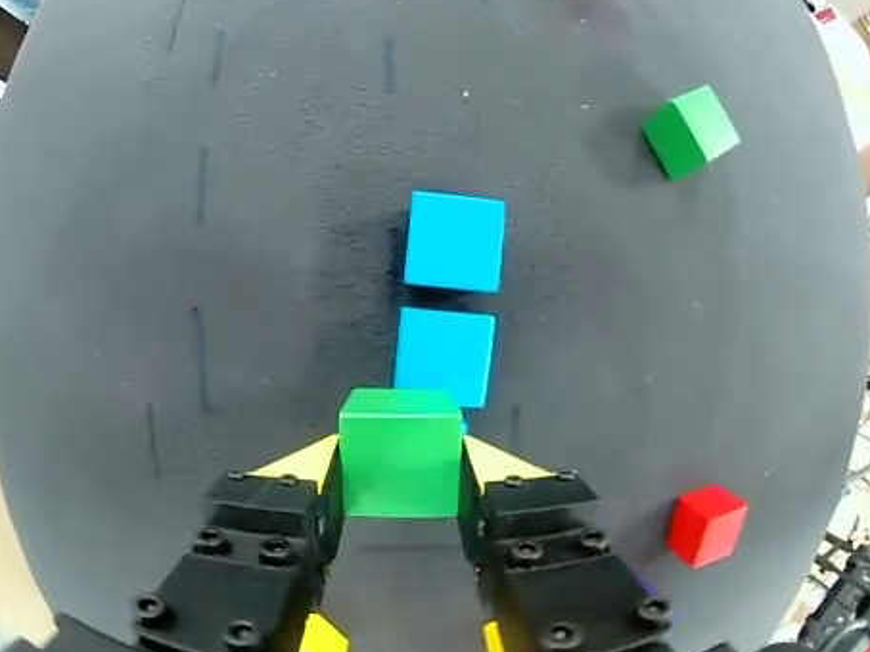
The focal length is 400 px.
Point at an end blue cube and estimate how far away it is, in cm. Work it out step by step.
Position in the image: (455, 236)
Endpoints: (409, 237), (503, 247)
Span in the image = √((503 - 409)² + (247 - 237)²) = 95 px
True span ≈ 3.0 cm
Distance from the camera = focal length × true span / span in the image = 400 × 3.0 / 95 = 12.6 cm
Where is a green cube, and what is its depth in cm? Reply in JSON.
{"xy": [690, 131], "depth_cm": 12.3}
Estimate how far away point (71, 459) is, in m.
0.16
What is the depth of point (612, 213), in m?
0.15
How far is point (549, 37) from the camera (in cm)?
15.5
